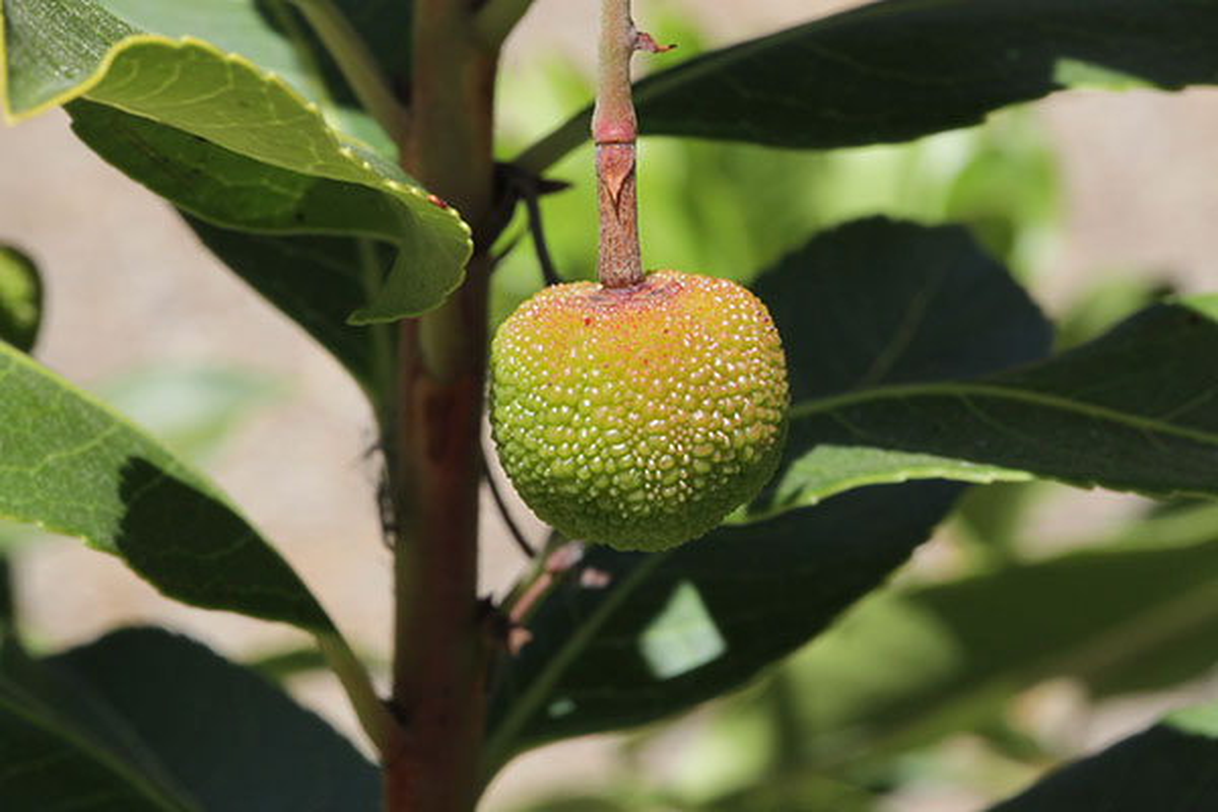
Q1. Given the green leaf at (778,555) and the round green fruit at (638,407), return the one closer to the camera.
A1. round green fruit

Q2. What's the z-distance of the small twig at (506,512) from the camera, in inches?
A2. 7

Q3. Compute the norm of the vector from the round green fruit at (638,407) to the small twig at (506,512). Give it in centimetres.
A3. 3

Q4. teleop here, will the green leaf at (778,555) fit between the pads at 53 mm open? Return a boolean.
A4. True

